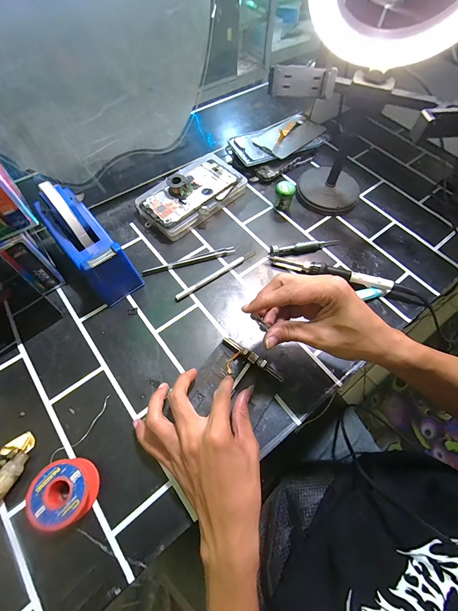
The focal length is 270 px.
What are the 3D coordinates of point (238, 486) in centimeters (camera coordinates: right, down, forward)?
(0.8, 15.4, 23.0)

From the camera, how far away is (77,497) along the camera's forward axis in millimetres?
250

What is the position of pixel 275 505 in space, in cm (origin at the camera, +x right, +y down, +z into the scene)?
(6.6, 28.4, 38.4)

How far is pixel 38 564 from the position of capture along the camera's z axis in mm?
247

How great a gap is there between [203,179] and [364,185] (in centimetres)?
29.2

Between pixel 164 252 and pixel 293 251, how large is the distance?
197 millimetres

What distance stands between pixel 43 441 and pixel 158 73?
465 millimetres

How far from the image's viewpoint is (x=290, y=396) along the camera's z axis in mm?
322

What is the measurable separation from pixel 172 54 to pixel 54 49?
0.444ft

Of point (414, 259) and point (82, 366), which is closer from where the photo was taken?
point (82, 366)

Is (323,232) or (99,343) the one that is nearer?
(99,343)

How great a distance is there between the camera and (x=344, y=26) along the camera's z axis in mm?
271

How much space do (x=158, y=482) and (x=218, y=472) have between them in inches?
3.57

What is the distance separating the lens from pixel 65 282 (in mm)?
383

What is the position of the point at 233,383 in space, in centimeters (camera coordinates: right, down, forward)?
(0.4, 8.7, 30.2)

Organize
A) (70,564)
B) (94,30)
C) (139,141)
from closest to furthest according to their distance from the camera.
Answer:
1. (70,564)
2. (94,30)
3. (139,141)

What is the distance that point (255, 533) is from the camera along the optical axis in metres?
0.228

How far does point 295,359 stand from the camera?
1.125 ft

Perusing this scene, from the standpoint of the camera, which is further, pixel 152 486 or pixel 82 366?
pixel 82 366

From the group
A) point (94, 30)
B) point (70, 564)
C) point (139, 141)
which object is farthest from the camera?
point (139, 141)

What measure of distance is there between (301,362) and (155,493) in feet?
0.704

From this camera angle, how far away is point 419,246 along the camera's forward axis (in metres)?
0.436

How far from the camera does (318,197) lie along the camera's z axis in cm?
45.3
